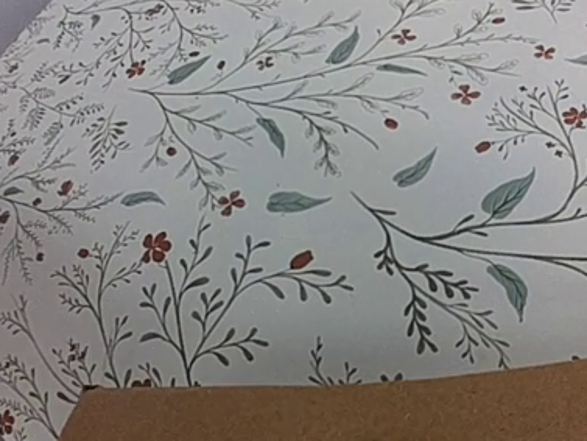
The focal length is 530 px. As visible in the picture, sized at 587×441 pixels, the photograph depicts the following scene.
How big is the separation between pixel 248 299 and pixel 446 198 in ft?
0.328

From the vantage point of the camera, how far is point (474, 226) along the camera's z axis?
0.220 meters

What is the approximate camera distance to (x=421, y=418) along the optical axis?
3.94 inches

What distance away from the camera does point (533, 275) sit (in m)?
0.199

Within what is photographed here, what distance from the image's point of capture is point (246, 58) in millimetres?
332

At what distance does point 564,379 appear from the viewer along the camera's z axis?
0.309 ft

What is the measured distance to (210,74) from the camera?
13.21 inches

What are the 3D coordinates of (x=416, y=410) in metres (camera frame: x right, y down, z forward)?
(0.024, 0.039, 0.102)

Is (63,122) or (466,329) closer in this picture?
(466,329)

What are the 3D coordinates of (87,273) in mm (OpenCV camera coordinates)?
(-114, 29, 279)

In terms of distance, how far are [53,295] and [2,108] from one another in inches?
9.16

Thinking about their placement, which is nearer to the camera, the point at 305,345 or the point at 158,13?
the point at 305,345

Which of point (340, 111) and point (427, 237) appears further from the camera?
point (340, 111)

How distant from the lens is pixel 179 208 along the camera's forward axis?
0.922ft

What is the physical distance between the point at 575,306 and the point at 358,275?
9.2cm

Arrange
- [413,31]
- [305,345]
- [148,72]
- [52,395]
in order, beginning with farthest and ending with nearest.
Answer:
[148,72], [413,31], [52,395], [305,345]

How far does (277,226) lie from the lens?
254 mm

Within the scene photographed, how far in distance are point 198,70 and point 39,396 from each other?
223 mm

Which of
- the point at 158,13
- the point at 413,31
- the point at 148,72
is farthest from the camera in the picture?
the point at 158,13

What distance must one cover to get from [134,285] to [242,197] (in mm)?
72

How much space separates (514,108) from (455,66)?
0.045 metres

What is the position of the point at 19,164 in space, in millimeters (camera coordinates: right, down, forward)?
(-205, -40, 360)

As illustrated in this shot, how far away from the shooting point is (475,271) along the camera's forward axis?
0.209m
